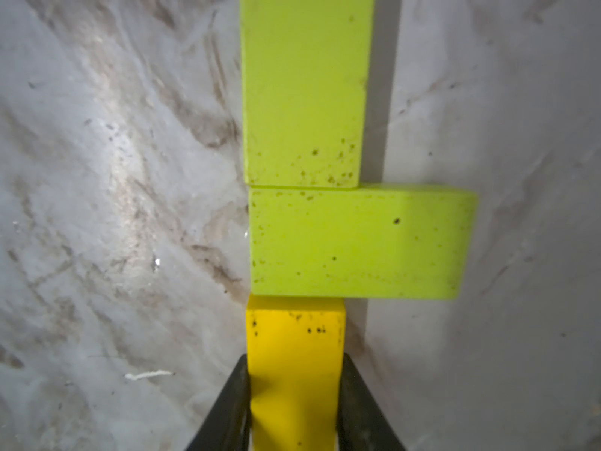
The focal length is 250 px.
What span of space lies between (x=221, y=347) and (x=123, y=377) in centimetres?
4.2

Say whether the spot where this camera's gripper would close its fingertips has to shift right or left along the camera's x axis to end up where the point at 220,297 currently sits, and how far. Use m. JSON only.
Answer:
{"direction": "left", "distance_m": 0.027}

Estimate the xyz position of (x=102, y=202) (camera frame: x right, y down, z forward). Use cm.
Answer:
(-6.3, -0.7, 7.9)

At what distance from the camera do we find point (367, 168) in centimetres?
7.8

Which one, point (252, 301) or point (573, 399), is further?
point (573, 399)

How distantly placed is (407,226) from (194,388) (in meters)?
0.098

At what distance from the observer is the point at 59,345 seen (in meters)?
0.093

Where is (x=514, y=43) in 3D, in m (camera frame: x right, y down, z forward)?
(0.058, -0.046, 0.070)

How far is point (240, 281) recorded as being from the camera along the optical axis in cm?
8.8

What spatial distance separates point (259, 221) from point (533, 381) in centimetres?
12.2

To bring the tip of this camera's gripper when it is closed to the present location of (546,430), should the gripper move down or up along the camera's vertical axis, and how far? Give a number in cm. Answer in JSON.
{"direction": "down", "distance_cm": 3.0}

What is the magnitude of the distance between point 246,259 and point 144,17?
70mm

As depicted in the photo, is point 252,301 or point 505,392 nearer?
point 252,301

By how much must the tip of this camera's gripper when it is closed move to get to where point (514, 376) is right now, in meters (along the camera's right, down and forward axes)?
(0.084, 0.005, 0.005)

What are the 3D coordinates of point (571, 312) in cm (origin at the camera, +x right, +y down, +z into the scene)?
(9.8, 2.9, 9.3)

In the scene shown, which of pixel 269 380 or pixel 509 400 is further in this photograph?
pixel 509 400

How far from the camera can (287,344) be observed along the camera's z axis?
7.6cm

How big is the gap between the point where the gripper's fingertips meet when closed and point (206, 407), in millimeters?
42

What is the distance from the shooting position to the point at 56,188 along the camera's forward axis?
7.8 cm

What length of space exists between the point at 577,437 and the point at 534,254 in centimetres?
8.6

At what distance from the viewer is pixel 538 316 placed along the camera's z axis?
0.093 m

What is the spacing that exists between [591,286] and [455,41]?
0.302 feet

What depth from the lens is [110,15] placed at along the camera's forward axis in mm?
66

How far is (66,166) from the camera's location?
0.250ft

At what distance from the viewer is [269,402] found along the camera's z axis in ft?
0.268
